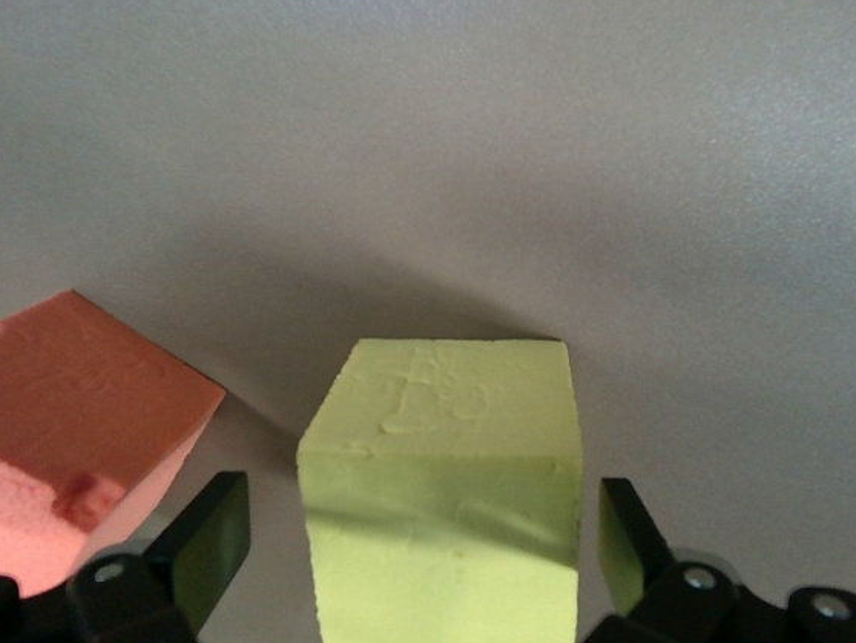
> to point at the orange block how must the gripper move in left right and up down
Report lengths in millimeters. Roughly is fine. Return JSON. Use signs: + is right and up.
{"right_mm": -88, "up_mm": 27}
